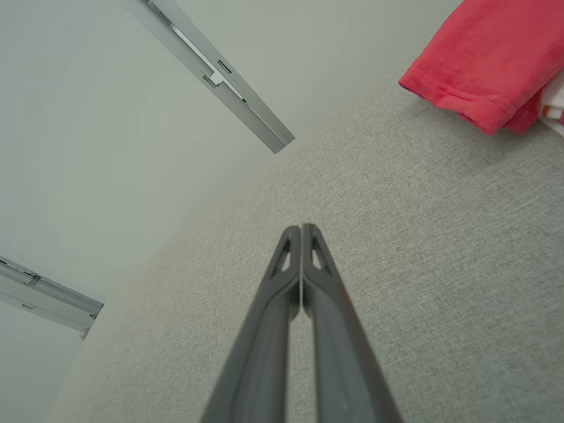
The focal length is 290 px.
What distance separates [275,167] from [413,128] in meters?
0.20

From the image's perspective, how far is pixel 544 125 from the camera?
0.553 feet

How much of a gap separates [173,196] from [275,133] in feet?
1.22

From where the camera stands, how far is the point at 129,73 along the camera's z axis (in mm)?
670

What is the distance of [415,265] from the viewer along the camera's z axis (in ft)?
0.58

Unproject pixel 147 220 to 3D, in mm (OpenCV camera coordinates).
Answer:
(-433, 27, 946)

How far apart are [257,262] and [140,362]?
0.20 meters

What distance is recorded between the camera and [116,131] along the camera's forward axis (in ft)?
2.48

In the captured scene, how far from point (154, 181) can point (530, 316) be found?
2.911ft

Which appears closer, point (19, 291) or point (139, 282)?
point (139, 282)

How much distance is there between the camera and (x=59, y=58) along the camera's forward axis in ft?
2.11

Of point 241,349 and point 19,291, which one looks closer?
point 241,349

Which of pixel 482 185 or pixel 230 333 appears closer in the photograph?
pixel 482 185

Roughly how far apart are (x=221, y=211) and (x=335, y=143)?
21.2 centimetres

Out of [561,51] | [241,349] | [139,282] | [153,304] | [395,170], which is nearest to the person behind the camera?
[241,349]

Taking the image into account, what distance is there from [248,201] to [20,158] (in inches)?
31.46

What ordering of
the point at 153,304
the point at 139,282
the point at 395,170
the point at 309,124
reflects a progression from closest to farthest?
the point at 395,170, the point at 153,304, the point at 139,282, the point at 309,124

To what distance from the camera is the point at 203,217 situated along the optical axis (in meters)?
0.50

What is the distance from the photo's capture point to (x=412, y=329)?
0.16m

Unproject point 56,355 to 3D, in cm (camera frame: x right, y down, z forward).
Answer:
(-90.1, 57.8, 115.5)

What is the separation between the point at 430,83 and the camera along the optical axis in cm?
22.3

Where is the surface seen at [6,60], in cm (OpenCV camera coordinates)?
(-62.7, -34.2, 64.1)

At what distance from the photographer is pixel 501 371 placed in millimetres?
123
